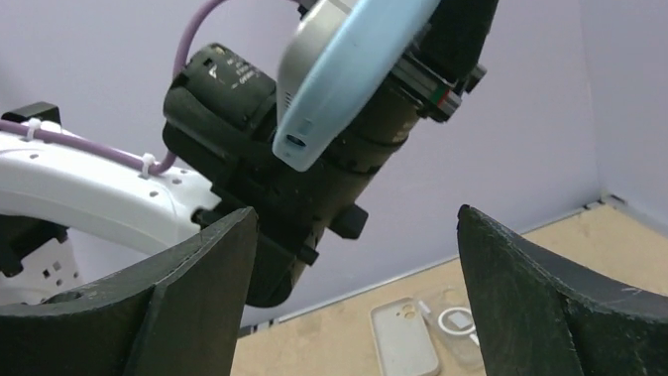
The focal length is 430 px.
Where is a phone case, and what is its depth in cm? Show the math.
Position in the image: (409, 363)
Edge pixels: (377, 351), (429, 334)
Apparent size = sqrt((429 - 377)^2 + (351 - 334)^2) = 55 px
Physical size: about 7.6 cm
Distance = focal length * physical size / apparent size = 430 * 7.6 / 55 = 59.4 cm
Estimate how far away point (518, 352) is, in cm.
9.0
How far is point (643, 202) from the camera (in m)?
0.713
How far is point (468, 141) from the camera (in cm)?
74.4
